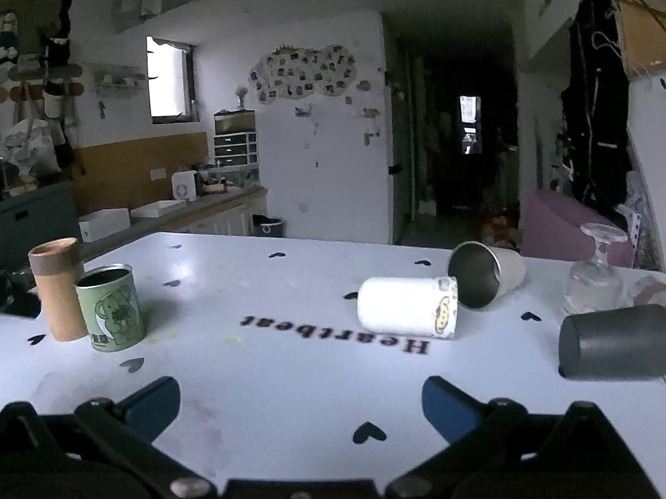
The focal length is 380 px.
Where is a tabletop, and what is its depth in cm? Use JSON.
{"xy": [296, 290], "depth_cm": 50.9}
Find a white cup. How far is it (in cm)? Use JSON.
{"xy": [407, 307], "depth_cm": 35.2}
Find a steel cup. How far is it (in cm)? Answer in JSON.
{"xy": [486, 275], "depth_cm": 39.3}
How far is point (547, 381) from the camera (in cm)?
27.9
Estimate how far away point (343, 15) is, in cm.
231.2
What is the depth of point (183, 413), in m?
0.28
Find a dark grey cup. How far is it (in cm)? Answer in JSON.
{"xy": [615, 350], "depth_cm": 23.7}
